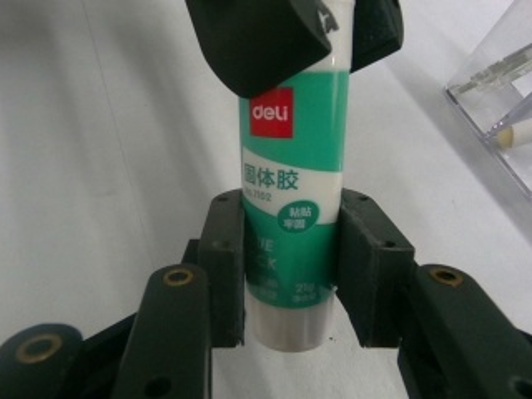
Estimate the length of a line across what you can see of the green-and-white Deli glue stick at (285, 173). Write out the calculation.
Actual size ≈ 2.3 cm
Endpoints: (243, 170), (341, 177)
Apparent size = √((341 - 243)² + (177 - 170)²) = 98 px
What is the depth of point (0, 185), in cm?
13.9
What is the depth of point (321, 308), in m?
0.09
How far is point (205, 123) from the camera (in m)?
0.17
